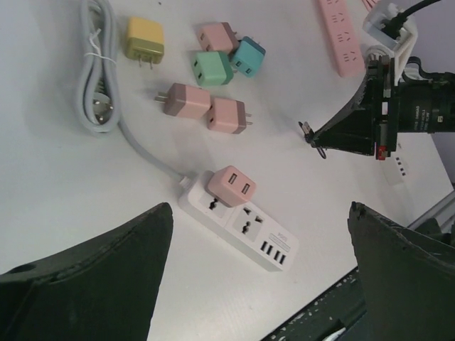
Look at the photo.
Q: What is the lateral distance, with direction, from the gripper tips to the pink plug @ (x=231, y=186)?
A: 3.1 centimeters left
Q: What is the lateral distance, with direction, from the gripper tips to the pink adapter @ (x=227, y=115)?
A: 4.4 centimeters left
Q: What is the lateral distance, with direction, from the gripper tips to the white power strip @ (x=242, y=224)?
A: 2.3 centimeters left
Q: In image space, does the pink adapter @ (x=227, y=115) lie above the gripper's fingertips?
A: yes
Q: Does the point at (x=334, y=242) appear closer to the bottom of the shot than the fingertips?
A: yes
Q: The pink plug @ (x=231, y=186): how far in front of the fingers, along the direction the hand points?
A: 10.7 centimeters
